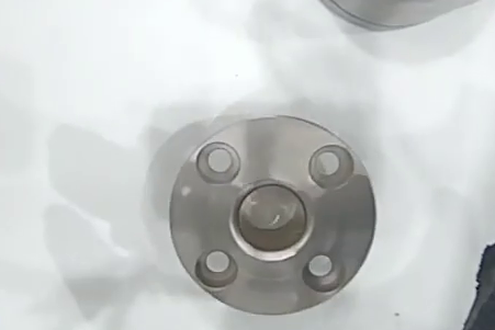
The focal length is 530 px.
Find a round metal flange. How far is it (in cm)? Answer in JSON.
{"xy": [273, 201], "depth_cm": 11.4}
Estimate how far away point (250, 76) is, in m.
0.15
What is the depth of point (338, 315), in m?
0.17
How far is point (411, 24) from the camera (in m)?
0.14
